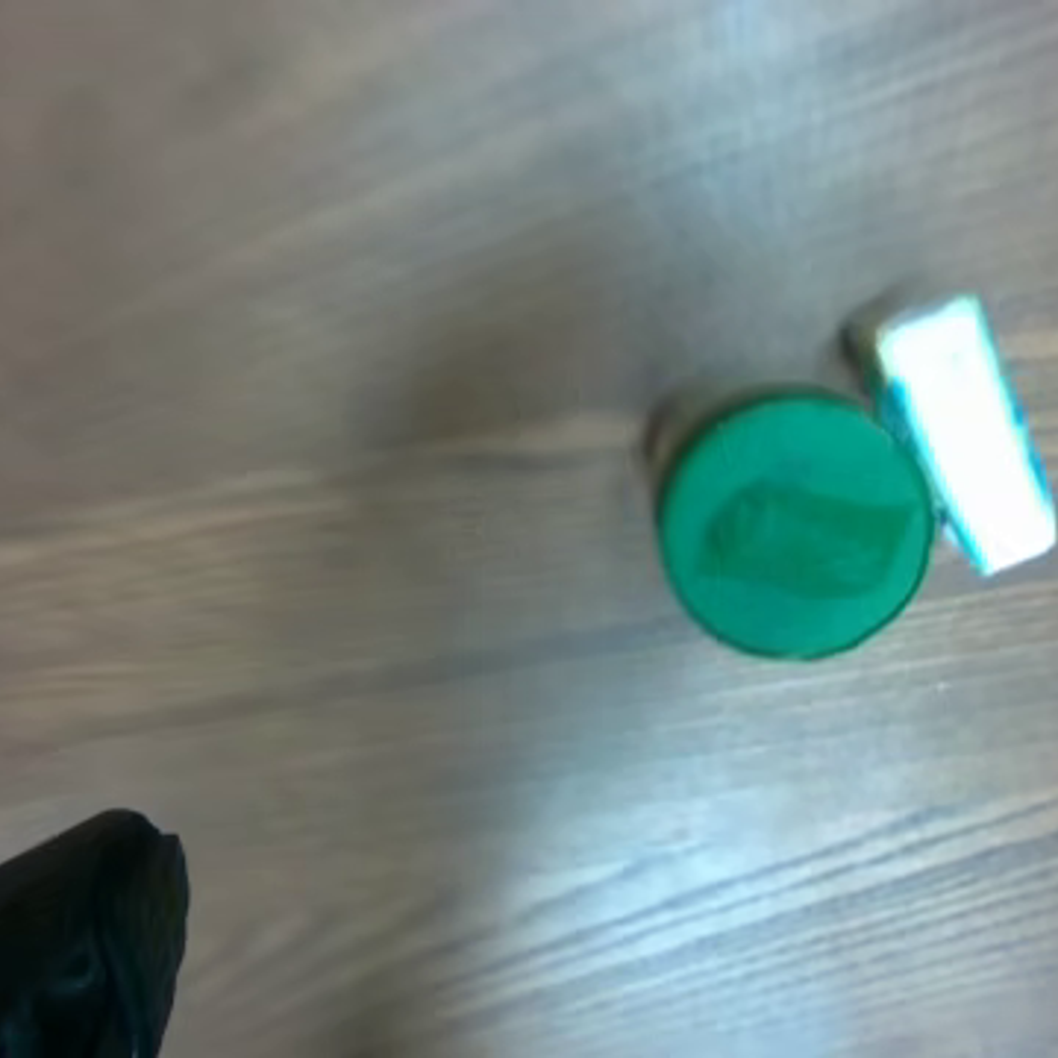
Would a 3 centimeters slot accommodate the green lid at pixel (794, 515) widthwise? nope
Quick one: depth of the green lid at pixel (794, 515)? 22.1 centimeters
